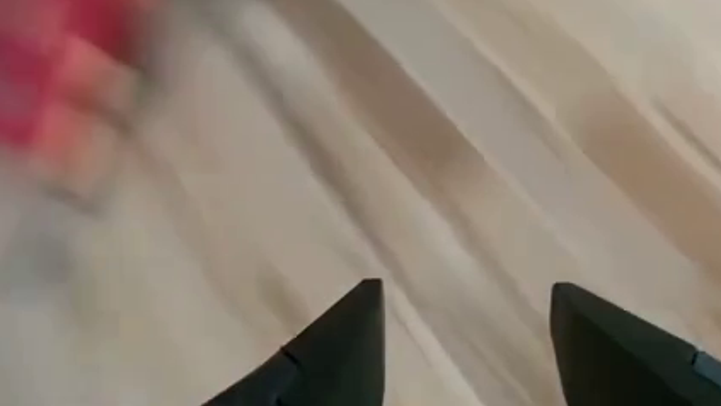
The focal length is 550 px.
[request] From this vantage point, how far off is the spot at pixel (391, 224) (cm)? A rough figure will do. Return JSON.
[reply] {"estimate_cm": 34}
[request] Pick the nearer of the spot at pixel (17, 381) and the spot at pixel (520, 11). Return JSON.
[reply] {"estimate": "spot at pixel (520, 11)"}
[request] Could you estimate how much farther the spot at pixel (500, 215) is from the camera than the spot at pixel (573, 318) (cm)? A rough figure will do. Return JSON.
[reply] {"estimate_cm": 22}
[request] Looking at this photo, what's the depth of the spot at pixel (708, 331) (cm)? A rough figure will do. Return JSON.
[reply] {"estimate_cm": 25}
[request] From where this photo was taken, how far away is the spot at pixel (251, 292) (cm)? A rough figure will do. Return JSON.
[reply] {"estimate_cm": 36}
